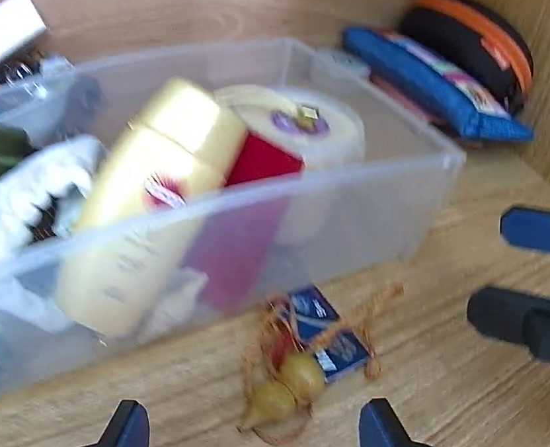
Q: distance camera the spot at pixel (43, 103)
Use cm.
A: 21.4cm.
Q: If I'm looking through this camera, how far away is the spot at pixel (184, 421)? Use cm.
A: 14.3cm.
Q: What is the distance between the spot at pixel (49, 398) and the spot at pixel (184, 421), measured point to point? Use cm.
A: 6.0cm.
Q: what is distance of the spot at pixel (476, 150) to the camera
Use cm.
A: 37.2cm.
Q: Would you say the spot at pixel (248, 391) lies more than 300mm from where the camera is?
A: No.
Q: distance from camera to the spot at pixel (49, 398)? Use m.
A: 0.139m.
